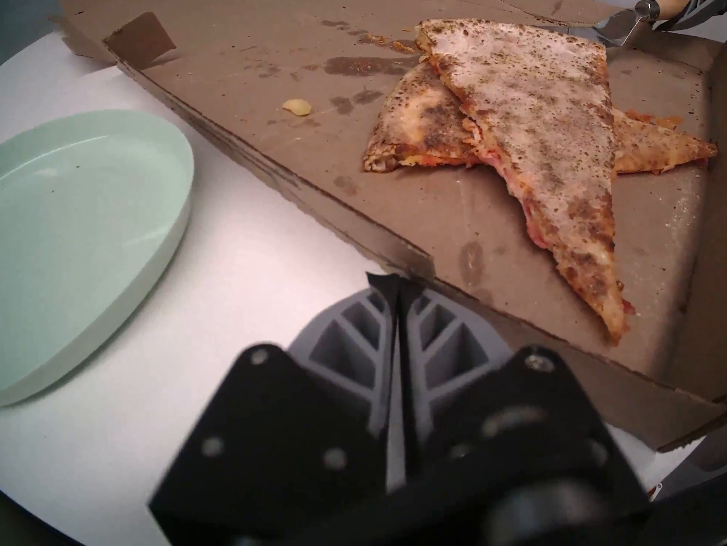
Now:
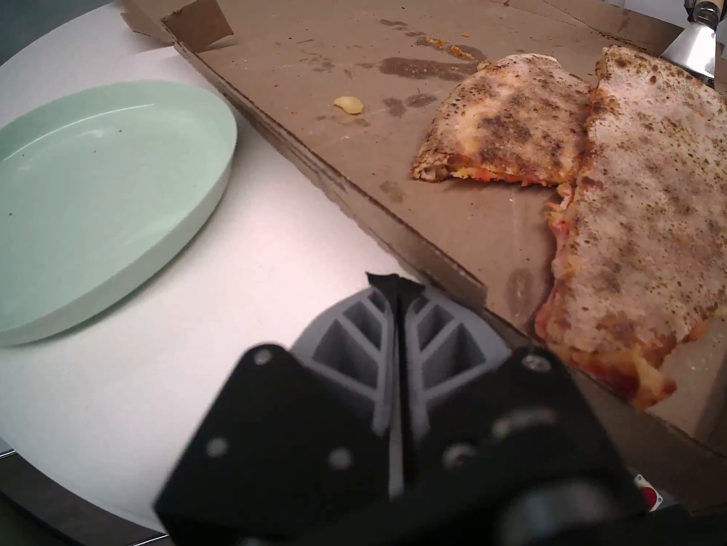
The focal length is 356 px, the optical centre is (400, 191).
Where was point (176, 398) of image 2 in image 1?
[144, 457]
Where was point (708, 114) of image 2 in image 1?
moved
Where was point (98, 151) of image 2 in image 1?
[55, 189]
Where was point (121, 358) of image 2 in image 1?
[88, 416]
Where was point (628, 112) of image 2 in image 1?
moved
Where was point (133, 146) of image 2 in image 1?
[89, 182]
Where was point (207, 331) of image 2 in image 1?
[168, 386]
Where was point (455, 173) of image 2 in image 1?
moved
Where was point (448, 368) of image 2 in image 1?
on the gripper
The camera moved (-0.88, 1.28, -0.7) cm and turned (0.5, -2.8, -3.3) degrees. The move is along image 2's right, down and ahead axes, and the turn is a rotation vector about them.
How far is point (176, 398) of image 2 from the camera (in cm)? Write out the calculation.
Match in image 1: (144, 457)
Lens distortion: too large to triangulate
Estimated depth ~ 9.6 cm
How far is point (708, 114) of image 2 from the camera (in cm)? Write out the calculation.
Match in image 1: it moved, so can't triangulate
Estimated depth ~ 16.2 cm
